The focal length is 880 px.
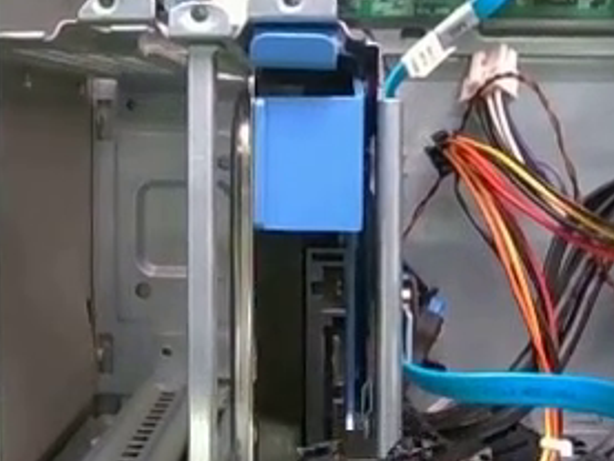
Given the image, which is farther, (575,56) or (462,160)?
(575,56)

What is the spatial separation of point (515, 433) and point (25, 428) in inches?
5.55

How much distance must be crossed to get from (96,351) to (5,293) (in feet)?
0.317

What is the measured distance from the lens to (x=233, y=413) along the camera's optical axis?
0.606 feet

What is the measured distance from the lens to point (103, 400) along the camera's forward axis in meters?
0.320

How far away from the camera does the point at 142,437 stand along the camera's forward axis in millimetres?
274

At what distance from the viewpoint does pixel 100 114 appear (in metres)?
0.325

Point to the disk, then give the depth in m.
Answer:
[309,171], 0.172 m

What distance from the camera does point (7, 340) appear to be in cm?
23.3

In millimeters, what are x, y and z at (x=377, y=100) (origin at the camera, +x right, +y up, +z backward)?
(15, 27, -181)

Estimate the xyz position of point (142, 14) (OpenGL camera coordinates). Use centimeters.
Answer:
(-3.2, 4.2, -16.8)

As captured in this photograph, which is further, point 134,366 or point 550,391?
point 134,366

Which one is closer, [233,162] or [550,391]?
[233,162]

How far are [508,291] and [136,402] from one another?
0.459 ft

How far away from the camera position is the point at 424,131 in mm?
320

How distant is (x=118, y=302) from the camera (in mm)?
332

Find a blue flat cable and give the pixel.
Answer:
(564,395)

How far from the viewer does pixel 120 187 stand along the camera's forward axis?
328mm
